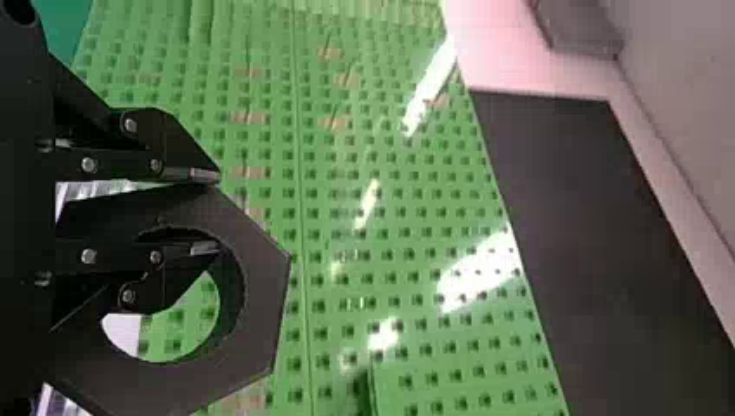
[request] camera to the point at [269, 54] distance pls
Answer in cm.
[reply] Estimated at 98.4 cm.
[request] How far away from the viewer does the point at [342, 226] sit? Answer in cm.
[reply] Looks like 80.0 cm.
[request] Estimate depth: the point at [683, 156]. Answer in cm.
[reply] Estimated at 126.2 cm.
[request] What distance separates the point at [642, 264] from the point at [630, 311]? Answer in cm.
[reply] Somewhere around 16.2 cm.
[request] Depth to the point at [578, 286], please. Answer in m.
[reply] The camera is 0.951 m from the point at [578, 286].
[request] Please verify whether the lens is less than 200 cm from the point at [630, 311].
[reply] yes
